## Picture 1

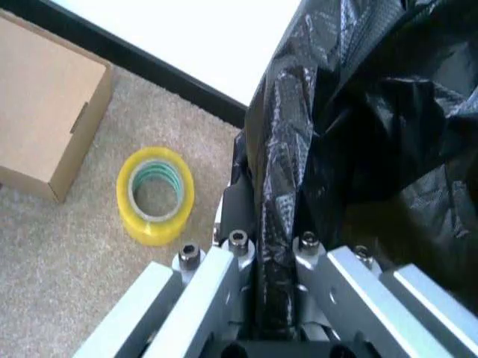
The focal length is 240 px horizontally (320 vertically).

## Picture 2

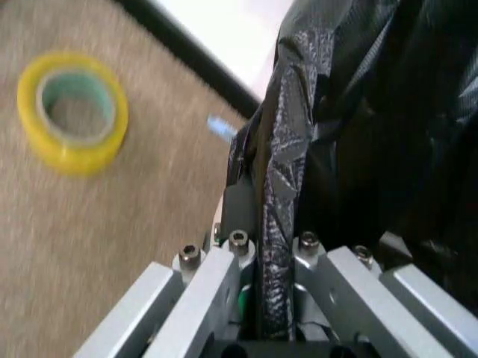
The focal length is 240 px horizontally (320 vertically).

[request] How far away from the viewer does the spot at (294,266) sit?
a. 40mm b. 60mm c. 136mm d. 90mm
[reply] d
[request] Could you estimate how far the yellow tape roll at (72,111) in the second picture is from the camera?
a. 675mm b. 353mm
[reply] b
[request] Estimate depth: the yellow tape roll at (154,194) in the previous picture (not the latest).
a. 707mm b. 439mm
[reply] b
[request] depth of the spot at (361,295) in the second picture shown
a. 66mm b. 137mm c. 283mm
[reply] a
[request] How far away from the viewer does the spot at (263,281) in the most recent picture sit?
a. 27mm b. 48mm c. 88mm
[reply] c
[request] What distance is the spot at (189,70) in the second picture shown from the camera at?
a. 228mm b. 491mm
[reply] b
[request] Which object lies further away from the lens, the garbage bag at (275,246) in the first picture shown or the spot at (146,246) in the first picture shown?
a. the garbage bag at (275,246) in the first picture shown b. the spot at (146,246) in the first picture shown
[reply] b
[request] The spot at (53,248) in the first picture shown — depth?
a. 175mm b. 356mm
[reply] b
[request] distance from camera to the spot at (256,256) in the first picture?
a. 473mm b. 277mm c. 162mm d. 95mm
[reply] d
